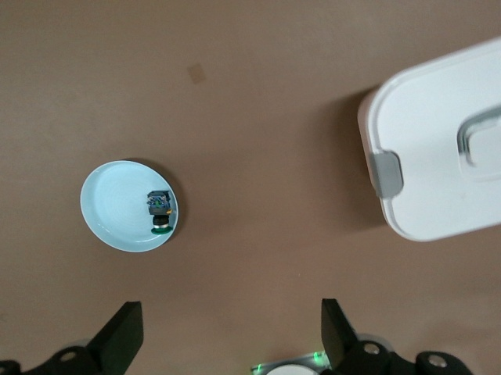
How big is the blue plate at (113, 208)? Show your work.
True span ≈ 18.6 cm
Edge pixels: (93, 170), (164, 241)
Apparent span = √((164 − 93)² + (241 − 170)²) = 100 px
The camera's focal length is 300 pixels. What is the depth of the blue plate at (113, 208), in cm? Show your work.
Distance from the camera = focal length × true span ÷ apparent span = 300 × 18.6 ÷ 100 = 55.8 cm
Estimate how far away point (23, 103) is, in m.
0.533
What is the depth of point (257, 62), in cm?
50.3
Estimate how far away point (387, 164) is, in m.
0.395
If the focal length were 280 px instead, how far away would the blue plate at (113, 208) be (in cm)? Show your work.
Distance from the camera = focal length × true span ÷ apparent span = 280 × 18.6 ÷ 100 = 52.1 cm
